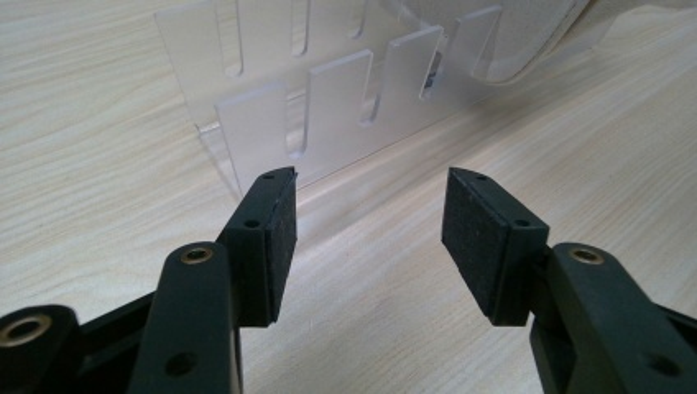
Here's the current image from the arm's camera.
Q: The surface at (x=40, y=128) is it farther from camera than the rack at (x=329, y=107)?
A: Yep
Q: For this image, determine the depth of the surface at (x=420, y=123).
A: 20.5 cm
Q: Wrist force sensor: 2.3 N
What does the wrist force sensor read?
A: The wrist force sensor reads 2.3 N.
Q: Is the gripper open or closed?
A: It is open
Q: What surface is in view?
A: Light wood-grain surface
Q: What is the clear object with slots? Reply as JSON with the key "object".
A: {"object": "plastic rack"}
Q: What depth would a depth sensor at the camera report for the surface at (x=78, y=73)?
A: 22.0 cm
